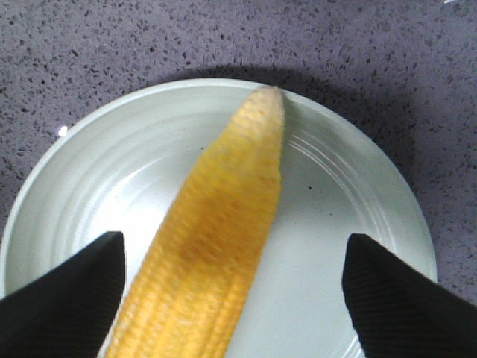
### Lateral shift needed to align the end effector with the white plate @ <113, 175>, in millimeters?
Left: 59 millimeters.

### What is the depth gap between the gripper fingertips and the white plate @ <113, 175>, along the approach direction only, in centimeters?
6.5 centimeters.

